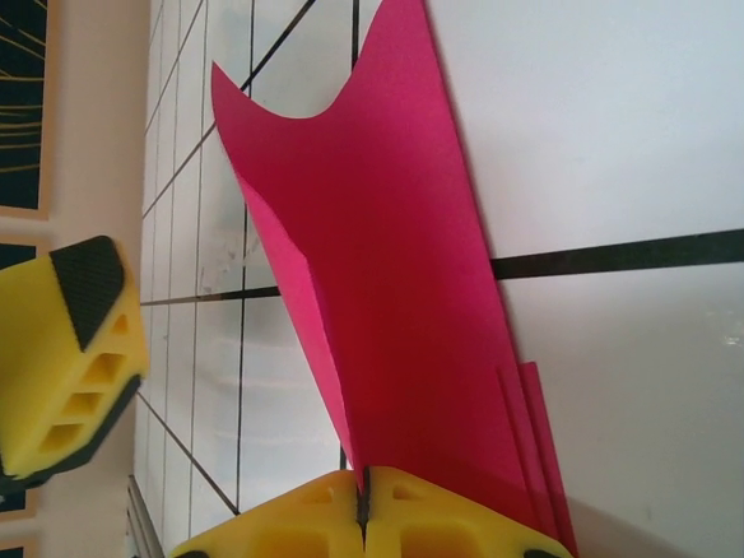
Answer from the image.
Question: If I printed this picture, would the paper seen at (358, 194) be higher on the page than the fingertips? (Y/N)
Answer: Y

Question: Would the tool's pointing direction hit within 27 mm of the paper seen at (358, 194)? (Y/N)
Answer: N

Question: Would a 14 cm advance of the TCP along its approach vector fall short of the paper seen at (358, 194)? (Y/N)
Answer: N

